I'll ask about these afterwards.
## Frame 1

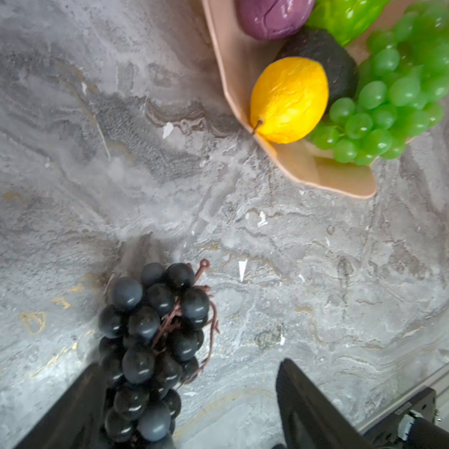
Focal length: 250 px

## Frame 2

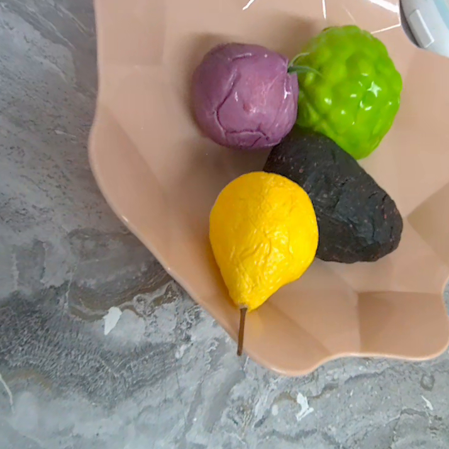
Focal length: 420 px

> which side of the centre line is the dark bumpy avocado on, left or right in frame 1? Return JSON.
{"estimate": "right"}
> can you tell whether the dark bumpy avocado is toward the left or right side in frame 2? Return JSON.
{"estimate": "right"}
